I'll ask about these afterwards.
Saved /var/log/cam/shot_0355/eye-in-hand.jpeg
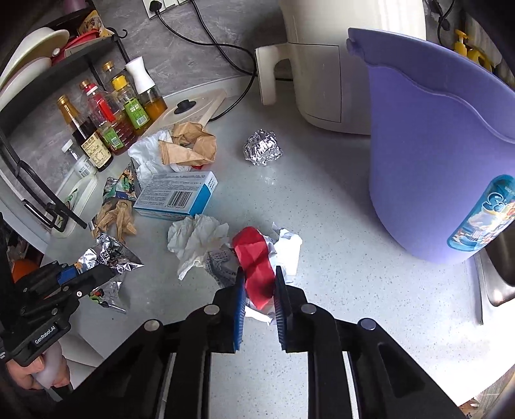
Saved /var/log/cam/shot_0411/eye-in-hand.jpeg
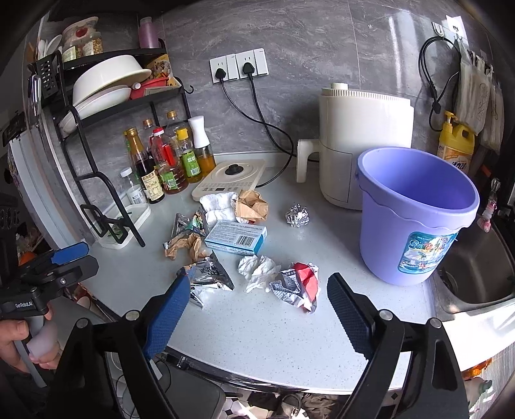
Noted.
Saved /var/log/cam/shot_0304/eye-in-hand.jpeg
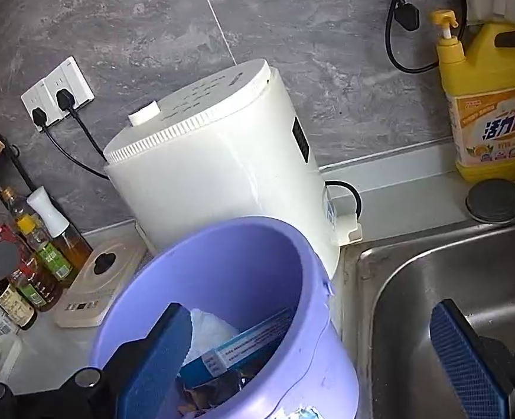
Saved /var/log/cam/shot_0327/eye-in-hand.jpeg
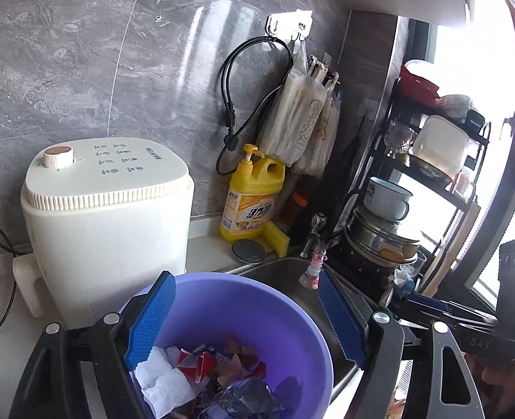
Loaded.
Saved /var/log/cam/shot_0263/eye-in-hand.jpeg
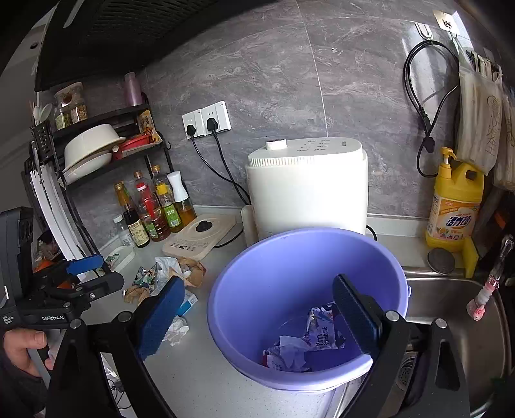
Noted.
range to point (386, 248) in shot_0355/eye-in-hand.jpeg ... 154 millimetres
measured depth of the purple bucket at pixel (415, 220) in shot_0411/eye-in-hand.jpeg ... 154 millimetres
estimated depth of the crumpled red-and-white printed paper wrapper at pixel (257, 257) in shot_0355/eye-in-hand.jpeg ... 114 millimetres
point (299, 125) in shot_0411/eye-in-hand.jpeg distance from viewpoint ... 540 millimetres
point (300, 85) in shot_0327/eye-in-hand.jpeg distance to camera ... 458 millimetres
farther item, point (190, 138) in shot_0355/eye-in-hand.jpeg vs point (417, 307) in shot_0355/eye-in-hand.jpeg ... point (190, 138) in shot_0355/eye-in-hand.jpeg
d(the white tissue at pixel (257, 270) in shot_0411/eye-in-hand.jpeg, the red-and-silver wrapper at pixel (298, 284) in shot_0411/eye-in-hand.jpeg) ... 82 millimetres
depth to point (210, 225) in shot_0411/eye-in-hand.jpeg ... 424 millimetres
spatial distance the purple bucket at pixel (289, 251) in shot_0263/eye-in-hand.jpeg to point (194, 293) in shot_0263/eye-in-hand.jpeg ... 271 millimetres
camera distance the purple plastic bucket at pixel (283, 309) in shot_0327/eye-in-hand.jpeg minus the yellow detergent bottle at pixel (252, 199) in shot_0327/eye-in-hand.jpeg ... -301 millimetres
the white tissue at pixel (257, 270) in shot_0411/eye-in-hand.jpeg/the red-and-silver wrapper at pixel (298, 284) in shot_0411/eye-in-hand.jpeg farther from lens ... the white tissue
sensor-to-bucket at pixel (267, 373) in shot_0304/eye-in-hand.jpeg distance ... 172 millimetres
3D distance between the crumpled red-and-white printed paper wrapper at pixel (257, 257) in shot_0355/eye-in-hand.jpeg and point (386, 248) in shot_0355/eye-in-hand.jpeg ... 126 millimetres
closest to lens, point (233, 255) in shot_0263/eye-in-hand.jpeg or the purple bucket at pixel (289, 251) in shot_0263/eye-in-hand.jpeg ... the purple bucket at pixel (289, 251) in shot_0263/eye-in-hand.jpeg
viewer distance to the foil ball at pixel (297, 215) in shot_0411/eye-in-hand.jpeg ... 372 millimetres
